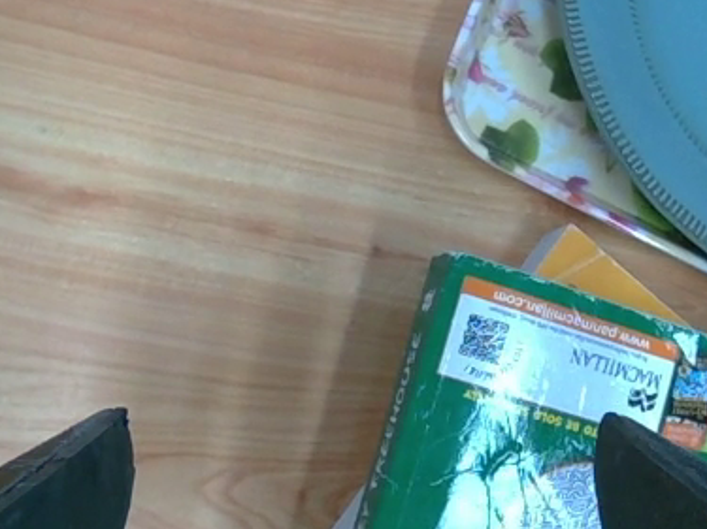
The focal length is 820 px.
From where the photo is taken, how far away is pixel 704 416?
9.03 inches

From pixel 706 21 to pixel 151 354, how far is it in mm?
211

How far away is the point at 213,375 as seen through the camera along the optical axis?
251 millimetres

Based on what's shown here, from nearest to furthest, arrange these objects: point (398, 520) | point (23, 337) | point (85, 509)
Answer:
point (85, 509), point (398, 520), point (23, 337)

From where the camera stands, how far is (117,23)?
0.261m

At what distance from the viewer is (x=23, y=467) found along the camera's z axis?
0.111m

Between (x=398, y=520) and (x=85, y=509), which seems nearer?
(x=85, y=509)

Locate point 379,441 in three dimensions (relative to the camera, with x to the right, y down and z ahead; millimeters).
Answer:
(8, 57, 256)

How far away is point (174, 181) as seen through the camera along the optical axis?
25.7cm

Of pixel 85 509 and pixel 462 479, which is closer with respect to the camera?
pixel 85 509

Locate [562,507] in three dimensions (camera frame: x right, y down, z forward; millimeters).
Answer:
(58, 68, 221)

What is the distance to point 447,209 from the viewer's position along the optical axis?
10.61 inches

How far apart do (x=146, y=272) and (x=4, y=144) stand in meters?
0.057

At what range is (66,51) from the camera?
25.7 centimetres

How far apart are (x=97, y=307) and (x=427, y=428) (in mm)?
107

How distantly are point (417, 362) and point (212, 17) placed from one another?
12.9 centimetres

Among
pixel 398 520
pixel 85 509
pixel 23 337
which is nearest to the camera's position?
pixel 85 509

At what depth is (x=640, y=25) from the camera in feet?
0.879

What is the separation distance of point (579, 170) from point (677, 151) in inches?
1.25

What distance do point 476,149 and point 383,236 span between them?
4.0 cm

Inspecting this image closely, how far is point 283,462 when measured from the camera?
251 millimetres

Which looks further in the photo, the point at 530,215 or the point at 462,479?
the point at 530,215

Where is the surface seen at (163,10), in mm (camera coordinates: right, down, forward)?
(-60, -79, 263)
